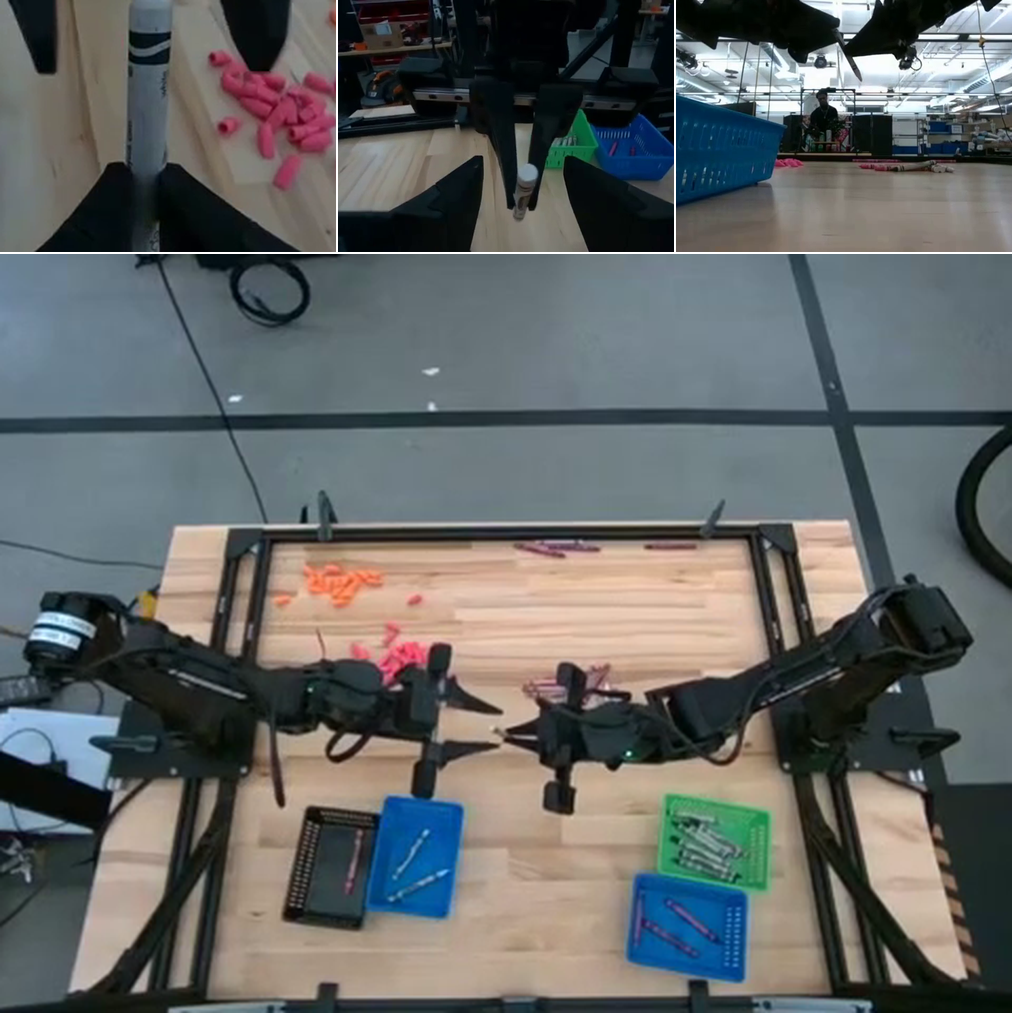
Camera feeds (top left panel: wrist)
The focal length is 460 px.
<question>Measure how far the spot at pixel (90, 150) and the spot at pixel (130, 128) are from each other. In inches, please.</question>
<answer>Roughly 9.1 inches</answer>
<question>In this image, is the silver-grey crayon at (144, 128) over 9 inches away from the camera? True or false?</question>
<answer>False</answer>
<question>farther from camera: the spot at pixel (44, 3) or the spot at pixel (90, 150)?</question>
<answer>The spot at pixel (90, 150)</answer>
